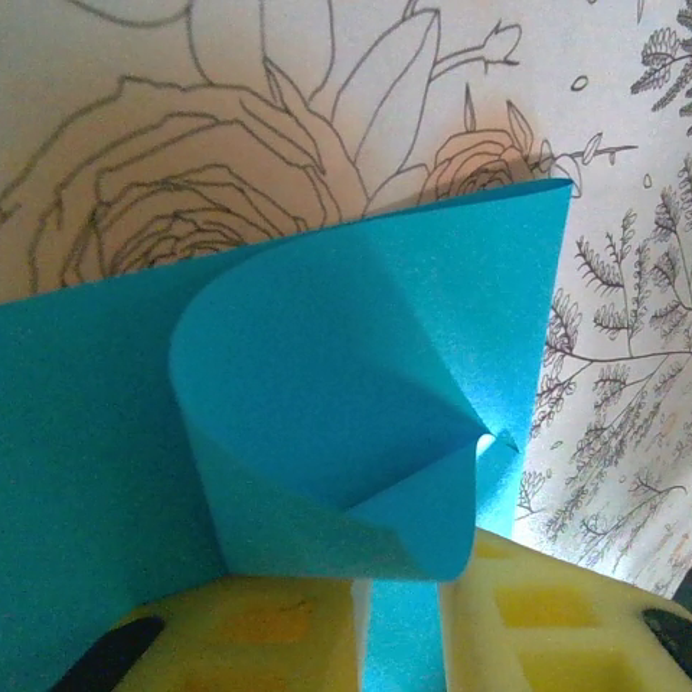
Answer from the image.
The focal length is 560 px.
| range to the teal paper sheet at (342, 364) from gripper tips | 3.8 centimetres |
